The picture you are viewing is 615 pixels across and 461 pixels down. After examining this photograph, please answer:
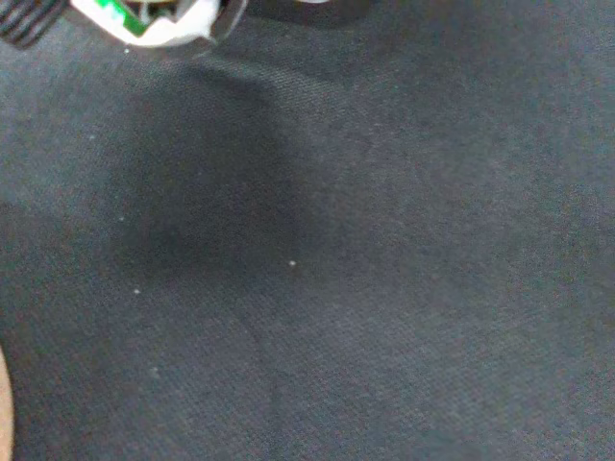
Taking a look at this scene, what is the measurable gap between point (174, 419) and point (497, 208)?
7.1cm

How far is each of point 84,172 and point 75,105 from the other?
0.018 m

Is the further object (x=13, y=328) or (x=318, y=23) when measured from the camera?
(x=318, y=23)

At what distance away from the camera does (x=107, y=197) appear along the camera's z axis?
4.52 inches

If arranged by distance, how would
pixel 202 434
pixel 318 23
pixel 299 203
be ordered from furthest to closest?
pixel 318 23
pixel 299 203
pixel 202 434

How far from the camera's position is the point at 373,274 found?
10.8 centimetres

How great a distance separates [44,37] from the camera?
13.4cm

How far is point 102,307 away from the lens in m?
0.104

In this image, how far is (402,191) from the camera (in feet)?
0.383

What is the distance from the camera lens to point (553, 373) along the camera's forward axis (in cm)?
10.0

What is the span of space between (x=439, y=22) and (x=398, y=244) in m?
0.060

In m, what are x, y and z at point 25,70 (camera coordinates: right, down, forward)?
(-0.062, -0.035, 0.129)

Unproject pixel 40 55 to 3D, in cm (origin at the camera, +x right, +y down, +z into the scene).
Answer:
(-6.0, -3.9, 13.1)

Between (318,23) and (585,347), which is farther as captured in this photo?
(318,23)

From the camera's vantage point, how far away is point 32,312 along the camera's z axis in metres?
0.104

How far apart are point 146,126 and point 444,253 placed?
2.60 inches

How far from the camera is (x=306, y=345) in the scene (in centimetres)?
10.2

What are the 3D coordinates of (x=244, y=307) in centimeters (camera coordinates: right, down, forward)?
(-1.2, 1.4, 10.5)

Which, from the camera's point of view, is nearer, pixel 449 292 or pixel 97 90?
pixel 449 292

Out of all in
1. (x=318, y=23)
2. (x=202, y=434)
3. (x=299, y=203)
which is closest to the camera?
(x=202, y=434)

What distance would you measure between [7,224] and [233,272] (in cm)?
4.4

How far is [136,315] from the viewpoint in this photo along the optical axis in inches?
4.09
